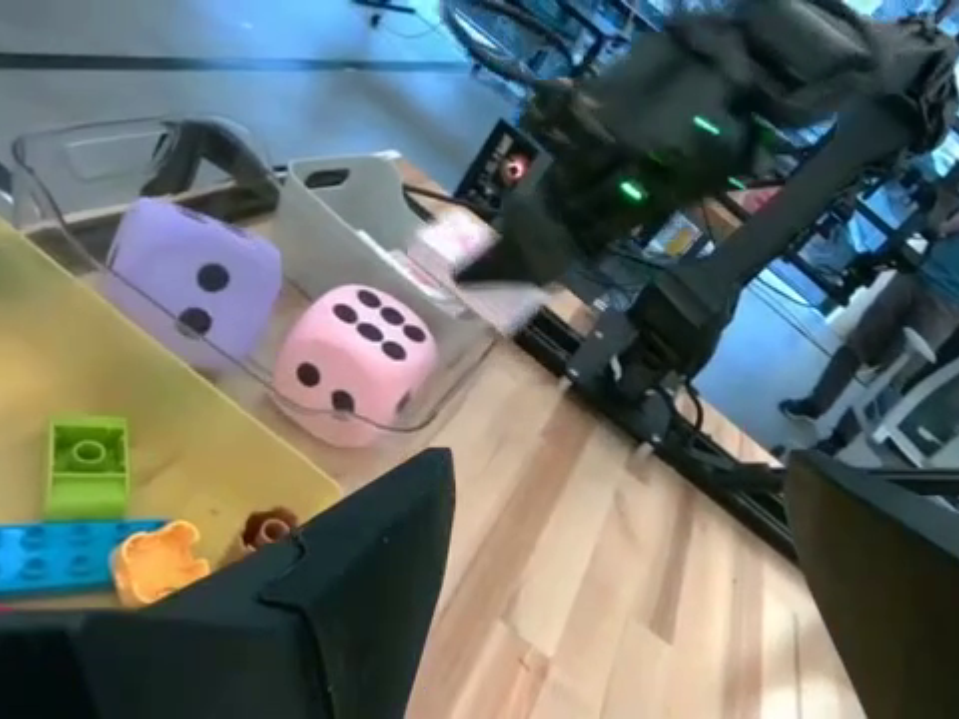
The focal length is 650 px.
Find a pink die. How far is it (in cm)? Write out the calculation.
Pixel: (356, 360)
Opposite edges: (303, 427), (397, 302)
Size in the image = sqrt((397 - 303)^2 + (427 - 302)^2) = 156 px
True size ≈ 10.2 cm
Depth = focal length * true size / size in the image = 650 * 10.2 / 156 = 42.5 cm
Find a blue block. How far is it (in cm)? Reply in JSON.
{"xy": [50, 556], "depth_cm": 28.7}
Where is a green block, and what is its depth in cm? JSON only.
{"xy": [84, 492], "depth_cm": 30.7}
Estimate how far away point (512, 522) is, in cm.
49.0
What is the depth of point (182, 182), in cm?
52.4
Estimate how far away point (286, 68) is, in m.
2.667
